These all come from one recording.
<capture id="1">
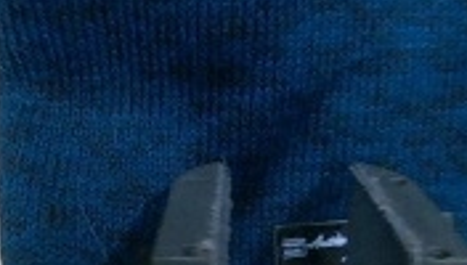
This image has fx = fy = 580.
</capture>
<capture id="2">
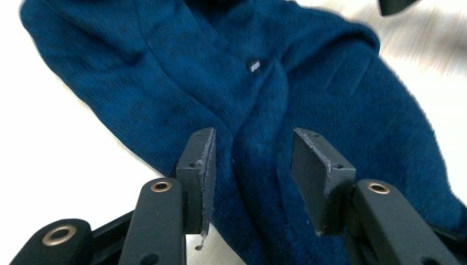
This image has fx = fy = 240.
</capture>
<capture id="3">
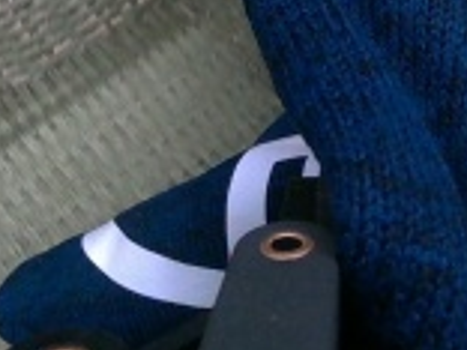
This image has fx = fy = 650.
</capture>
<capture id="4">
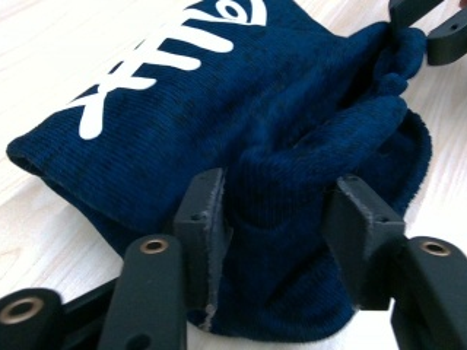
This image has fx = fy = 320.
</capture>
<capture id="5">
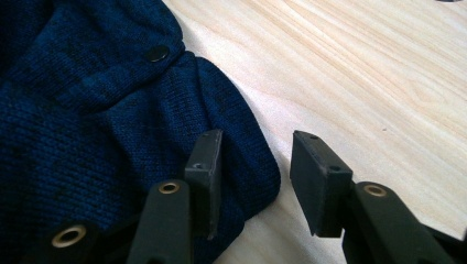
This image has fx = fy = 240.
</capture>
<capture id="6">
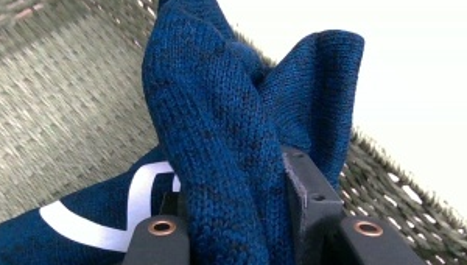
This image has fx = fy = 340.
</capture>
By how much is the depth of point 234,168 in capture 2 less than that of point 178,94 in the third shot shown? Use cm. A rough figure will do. 27
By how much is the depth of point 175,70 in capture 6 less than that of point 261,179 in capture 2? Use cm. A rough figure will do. 3
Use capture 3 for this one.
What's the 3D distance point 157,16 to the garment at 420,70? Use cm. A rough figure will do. 36
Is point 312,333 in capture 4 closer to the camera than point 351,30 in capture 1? No
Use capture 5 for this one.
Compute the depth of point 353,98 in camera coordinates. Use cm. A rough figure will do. 13
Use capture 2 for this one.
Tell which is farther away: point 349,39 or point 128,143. point 349,39
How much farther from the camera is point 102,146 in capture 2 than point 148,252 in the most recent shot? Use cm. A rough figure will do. 9
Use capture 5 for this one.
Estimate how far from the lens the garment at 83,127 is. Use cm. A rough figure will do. 8
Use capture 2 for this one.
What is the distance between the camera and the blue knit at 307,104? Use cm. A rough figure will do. 17
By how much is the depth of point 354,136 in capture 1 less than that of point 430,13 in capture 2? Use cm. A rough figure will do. 14
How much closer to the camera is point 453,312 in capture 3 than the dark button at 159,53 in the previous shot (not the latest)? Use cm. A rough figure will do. 4
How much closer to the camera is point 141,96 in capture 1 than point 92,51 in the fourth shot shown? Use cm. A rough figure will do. 14
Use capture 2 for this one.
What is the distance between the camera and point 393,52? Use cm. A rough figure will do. 22
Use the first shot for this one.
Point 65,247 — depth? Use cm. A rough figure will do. 10
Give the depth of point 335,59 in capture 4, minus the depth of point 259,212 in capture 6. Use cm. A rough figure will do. 7
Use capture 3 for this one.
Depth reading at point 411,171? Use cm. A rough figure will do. 8
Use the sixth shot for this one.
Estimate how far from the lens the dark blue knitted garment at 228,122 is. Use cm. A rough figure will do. 9
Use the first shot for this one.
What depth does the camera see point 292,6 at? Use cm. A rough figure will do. 11
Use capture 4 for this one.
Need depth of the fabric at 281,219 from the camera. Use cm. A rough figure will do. 11
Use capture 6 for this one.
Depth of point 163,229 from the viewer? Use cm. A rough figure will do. 7
